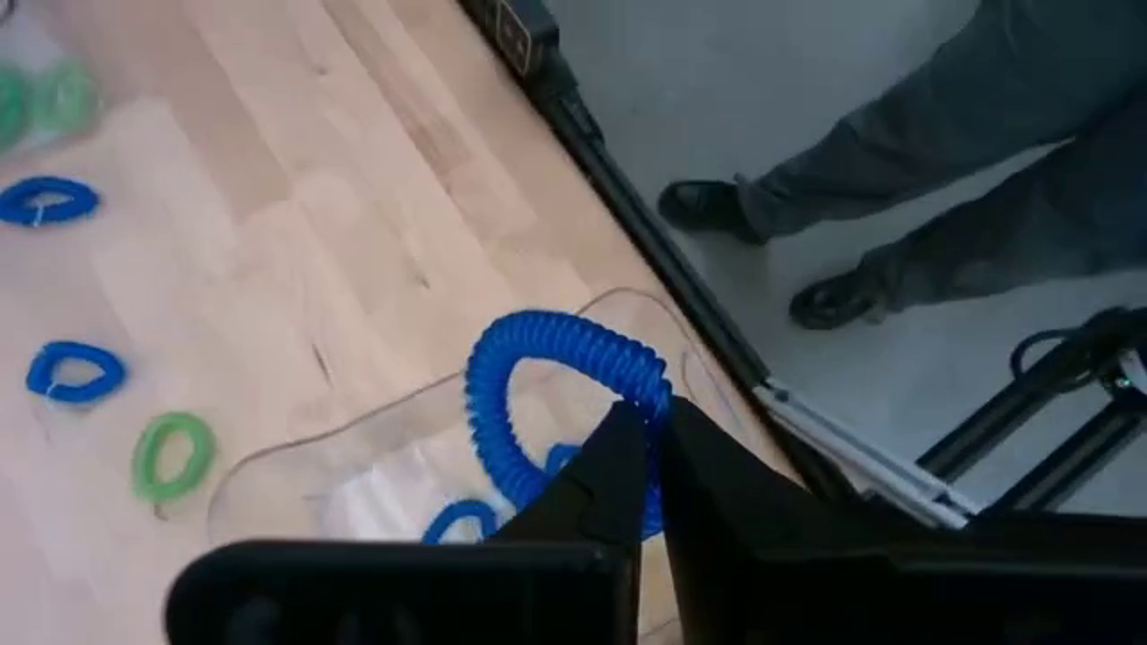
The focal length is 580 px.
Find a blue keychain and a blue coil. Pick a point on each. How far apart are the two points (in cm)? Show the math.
Blue keychain: pixel (61, 350), depth ≈ 37.5 cm
Blue coil: pixel (556, 337), depth ≈ 11.3 cm
Difference in the image plane ≈ 33.4 cm
Depth difference = 37.5 - 11.3 = 26.2 cm
Straight-line distance = √(difference in the image plane² + depth difference²) = √(33.4² + 26.2²) = 42.4 cm
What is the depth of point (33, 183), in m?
0.40
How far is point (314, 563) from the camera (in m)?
0.03
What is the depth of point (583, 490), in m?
0.07
